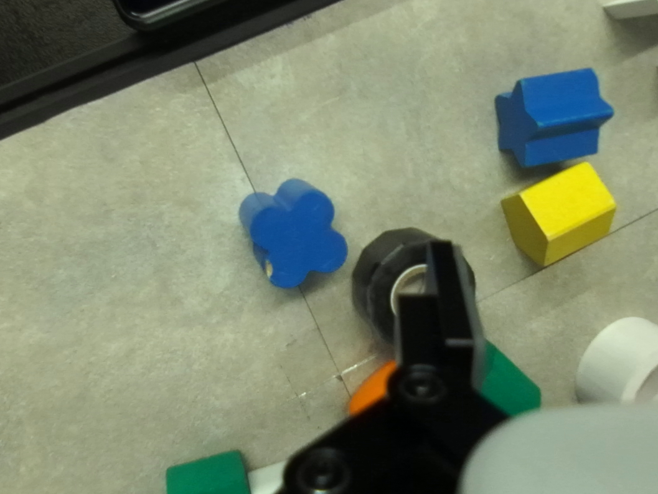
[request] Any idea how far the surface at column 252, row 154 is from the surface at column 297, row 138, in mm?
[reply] Around 23mm, point to point.
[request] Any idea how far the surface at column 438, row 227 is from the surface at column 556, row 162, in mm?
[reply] Around 66mm, point to point.
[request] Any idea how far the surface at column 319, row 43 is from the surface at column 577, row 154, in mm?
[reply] Around 135mm, point to point.
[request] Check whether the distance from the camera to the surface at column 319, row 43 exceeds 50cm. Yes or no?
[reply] no
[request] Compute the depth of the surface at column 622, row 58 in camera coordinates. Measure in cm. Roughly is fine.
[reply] About 35cm.
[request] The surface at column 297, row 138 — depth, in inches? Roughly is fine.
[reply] 12in or so.
